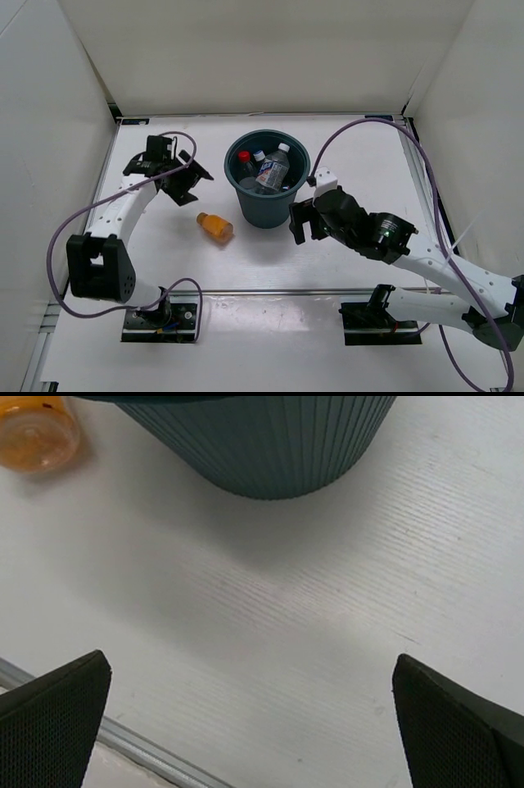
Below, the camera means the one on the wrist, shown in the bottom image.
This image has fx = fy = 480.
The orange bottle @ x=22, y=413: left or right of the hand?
left
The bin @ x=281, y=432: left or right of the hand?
right
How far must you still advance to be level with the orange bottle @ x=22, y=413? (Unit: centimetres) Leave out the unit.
21.8
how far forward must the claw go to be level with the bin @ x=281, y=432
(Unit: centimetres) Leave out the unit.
10.1
